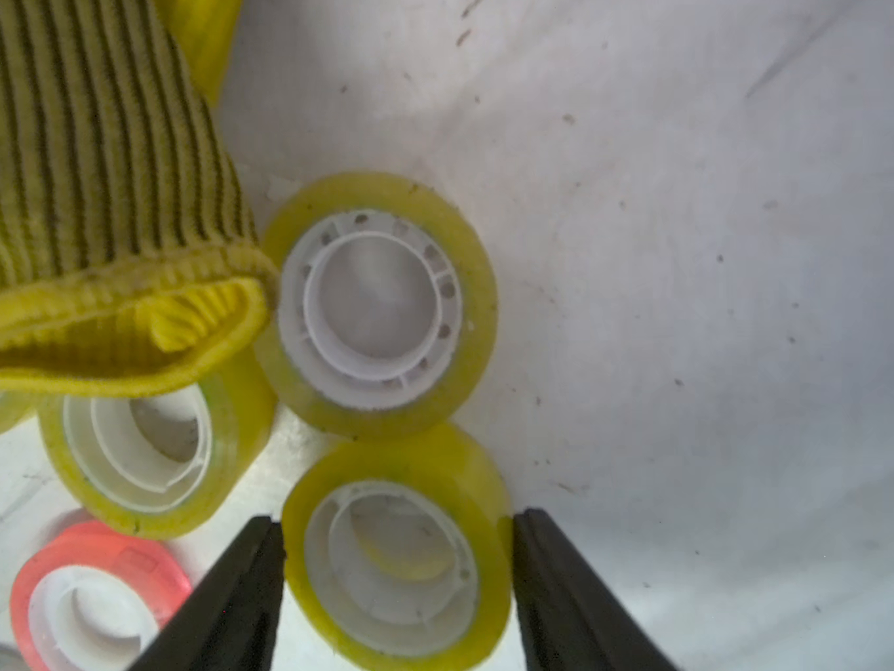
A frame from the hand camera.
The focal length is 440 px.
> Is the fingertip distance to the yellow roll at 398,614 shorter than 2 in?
yes
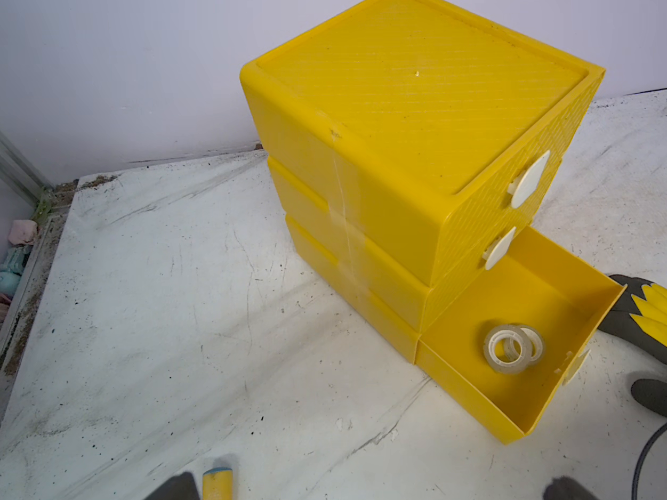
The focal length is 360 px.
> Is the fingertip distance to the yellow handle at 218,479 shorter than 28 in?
yes
